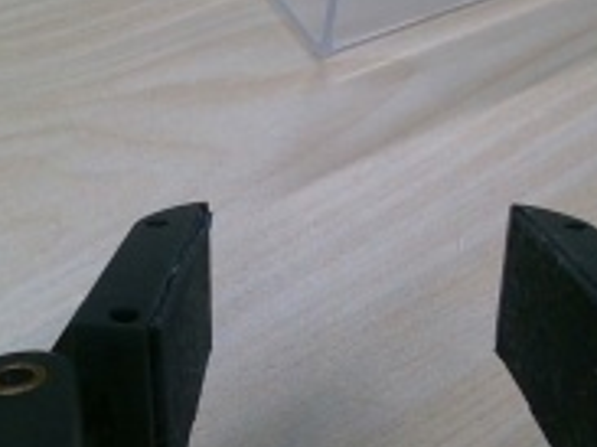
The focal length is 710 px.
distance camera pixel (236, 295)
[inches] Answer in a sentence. Pixel (236, 295) appears at a camera distance of 5.7 in.
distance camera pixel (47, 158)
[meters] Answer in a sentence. Along the camera's viewing axis, pixel (47, 158) is 0.160 m out.
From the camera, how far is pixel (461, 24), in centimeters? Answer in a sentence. Relative to the camera, pixel (461, 24) sits at a depth of 19.8 cm.
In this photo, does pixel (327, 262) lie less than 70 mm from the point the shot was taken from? nope
